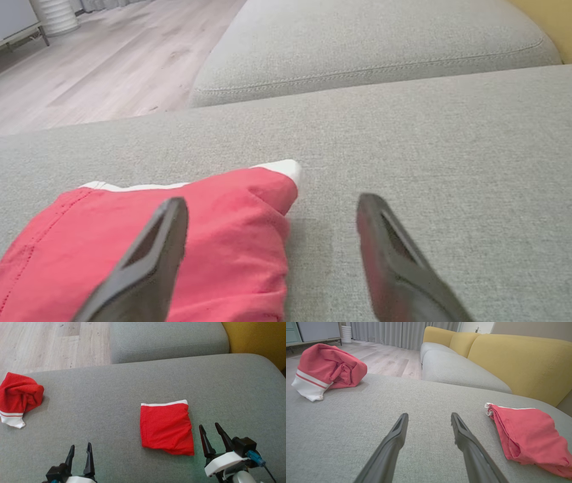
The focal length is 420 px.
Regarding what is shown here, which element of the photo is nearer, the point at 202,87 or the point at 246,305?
the point at 246,305

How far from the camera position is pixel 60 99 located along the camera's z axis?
1.831 metres

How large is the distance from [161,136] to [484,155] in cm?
28.4

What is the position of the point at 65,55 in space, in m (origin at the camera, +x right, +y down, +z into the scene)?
(-1.358, -0.647, 2.520)

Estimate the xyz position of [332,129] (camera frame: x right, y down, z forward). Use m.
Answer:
(0.039, -0.026, 0.358)

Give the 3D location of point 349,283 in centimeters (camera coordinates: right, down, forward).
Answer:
(3.3, 6.5, 22.0)

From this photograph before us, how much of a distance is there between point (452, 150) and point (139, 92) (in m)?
1.607

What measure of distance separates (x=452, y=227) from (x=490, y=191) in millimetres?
42

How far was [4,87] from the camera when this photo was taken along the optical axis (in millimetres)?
2139

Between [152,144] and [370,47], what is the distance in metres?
0.372

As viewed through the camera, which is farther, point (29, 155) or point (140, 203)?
point (29, 155)

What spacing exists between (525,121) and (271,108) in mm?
225

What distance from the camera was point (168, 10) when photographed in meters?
3.148

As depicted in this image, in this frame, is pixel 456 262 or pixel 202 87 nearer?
pixel 456 262

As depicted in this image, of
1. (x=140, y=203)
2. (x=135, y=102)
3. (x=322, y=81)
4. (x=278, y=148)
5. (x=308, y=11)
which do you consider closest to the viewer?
(x=140, y=203)

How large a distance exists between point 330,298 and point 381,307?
0.446ft

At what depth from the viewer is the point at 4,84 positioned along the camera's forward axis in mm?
2206

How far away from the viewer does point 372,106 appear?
397 millimetres

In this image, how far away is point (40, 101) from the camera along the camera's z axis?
6.105ft

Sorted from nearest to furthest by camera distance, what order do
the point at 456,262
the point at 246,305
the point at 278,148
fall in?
the point at 246,305
the point at 456,262
the point at 278,148

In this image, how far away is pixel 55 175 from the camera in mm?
374

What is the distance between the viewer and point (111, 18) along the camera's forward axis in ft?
10.966

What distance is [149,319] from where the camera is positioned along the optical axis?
81 millimetres
